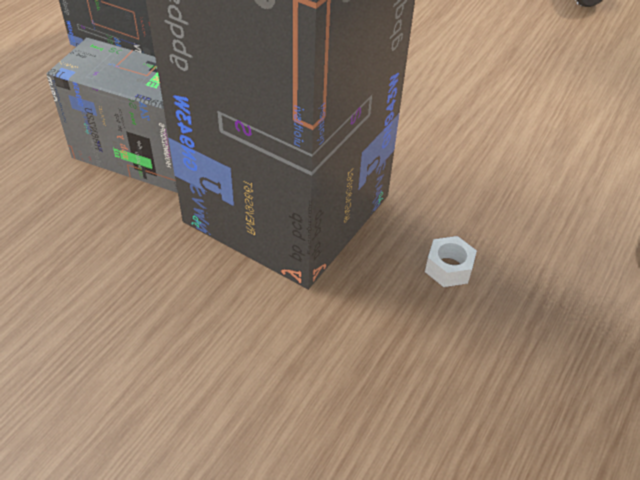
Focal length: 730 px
If I'm looking through this camera, how far away is the box at (114, 111)? I need it in centimeters.
around 32.8 cm
Give an estimate of the distance between the box at (114, 111) and the surface at (359, 132). I need it in centimeters.
around 11.7 cm
Depth of the nut at (453, 252) from the viewer? I need it in centimeters.
around 32.7 cm
